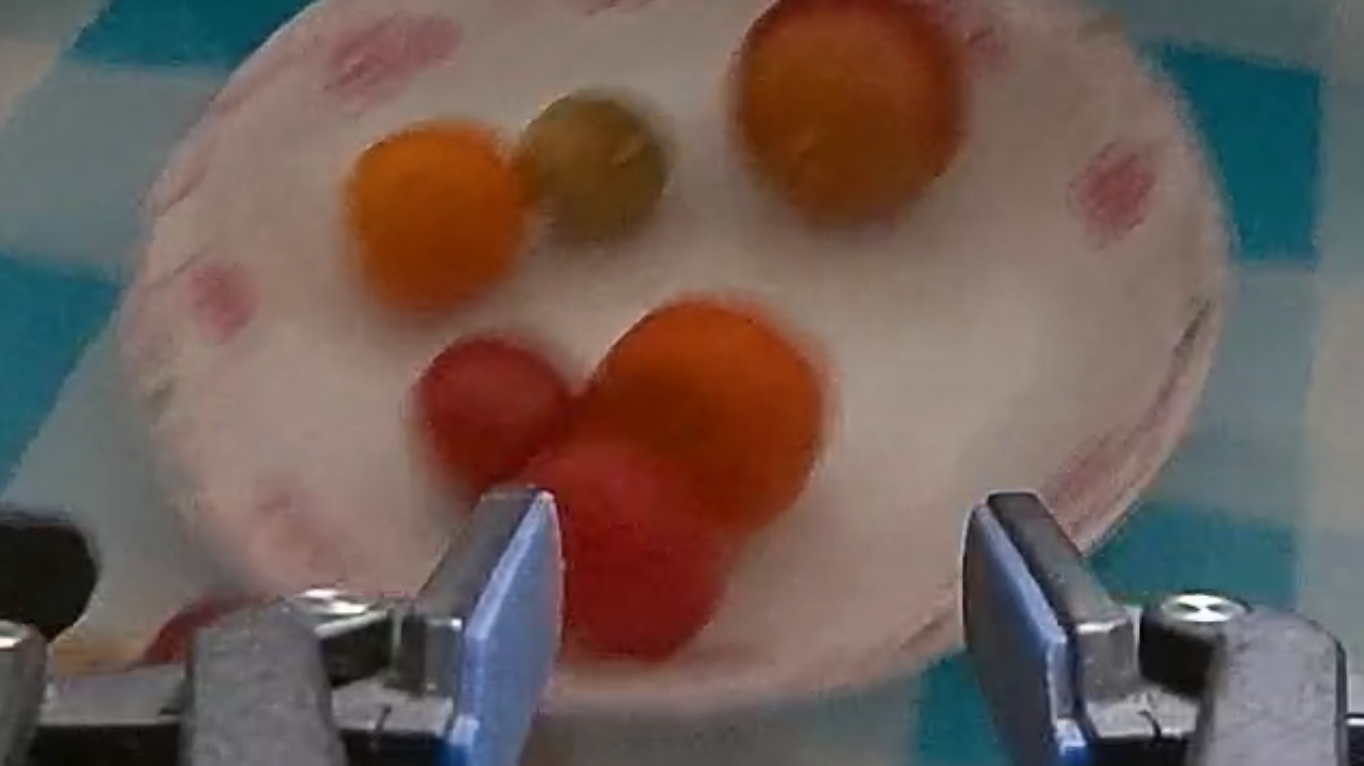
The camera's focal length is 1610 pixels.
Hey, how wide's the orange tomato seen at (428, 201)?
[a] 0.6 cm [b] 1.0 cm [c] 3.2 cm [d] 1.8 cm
c
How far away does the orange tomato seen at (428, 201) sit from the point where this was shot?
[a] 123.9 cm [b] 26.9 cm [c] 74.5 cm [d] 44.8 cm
b
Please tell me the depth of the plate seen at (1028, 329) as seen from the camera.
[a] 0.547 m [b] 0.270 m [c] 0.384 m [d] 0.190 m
b
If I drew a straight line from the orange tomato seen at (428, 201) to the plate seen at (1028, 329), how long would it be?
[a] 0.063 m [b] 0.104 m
b
